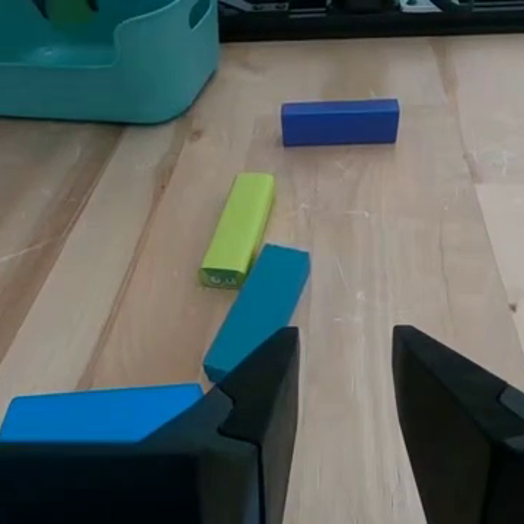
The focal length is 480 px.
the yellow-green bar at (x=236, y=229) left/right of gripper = left
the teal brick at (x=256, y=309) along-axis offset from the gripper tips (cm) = 9.6
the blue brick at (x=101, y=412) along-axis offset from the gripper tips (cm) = 5.3
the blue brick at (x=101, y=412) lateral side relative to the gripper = left
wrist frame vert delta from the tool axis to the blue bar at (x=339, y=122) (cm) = 3.4 up
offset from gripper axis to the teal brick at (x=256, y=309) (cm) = 3.0 left and 3.7 down
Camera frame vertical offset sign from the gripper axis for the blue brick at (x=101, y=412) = down
